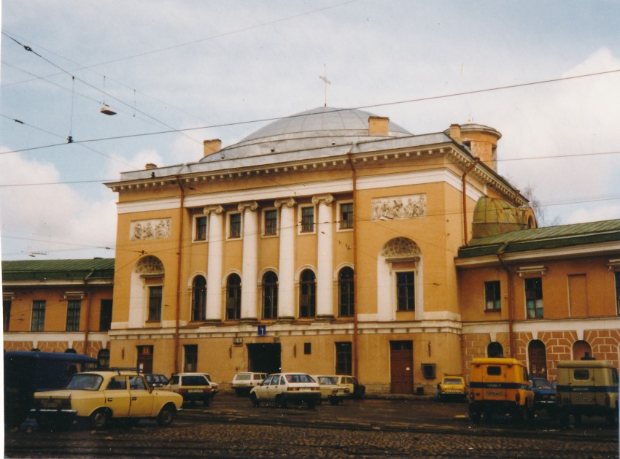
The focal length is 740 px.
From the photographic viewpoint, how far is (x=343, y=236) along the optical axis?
135 feet

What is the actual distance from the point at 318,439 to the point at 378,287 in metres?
22.2

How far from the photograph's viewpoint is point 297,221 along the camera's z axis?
139ft

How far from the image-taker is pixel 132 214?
1852 inches

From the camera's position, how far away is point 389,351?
1510 inches

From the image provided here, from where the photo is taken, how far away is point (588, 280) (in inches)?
1351

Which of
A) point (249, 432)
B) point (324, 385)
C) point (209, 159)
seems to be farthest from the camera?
point (209, 159)

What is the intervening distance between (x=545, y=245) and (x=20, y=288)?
34060mm

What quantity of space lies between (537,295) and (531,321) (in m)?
1.31

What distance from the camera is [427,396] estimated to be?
3653 centimetres

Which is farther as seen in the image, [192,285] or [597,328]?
[192,285]

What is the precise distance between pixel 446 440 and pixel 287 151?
1080 inches

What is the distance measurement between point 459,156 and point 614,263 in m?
9.81

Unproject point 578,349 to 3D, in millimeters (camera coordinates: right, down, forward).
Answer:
(12592, 5653, 34594)

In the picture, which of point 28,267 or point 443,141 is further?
point 28,267

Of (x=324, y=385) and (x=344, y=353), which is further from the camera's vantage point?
(x=344, y=353)

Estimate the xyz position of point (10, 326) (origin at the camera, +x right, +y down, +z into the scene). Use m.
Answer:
(-20.11, 6.52, 49.47)

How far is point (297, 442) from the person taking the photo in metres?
16.8

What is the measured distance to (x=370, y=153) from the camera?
1558 inches

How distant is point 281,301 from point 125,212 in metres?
12.7

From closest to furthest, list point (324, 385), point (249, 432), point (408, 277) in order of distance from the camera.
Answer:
point (249, 432)
point (324, 385)
point (408, 277)

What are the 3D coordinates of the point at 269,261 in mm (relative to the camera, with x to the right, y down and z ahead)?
(-2376, 1883, 43219)

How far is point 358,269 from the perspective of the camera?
39781 mm
